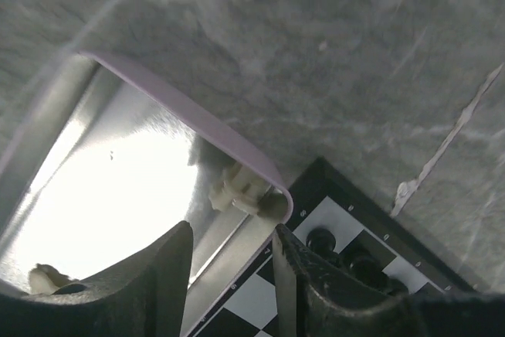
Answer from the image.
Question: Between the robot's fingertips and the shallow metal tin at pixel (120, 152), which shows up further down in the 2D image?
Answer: the robot's fingertips

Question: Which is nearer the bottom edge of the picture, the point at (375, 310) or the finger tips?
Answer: the point at (375, 310)

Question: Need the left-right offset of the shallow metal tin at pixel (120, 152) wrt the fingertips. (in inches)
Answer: left 2.6 inches

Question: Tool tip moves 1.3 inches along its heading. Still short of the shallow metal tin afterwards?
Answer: yep

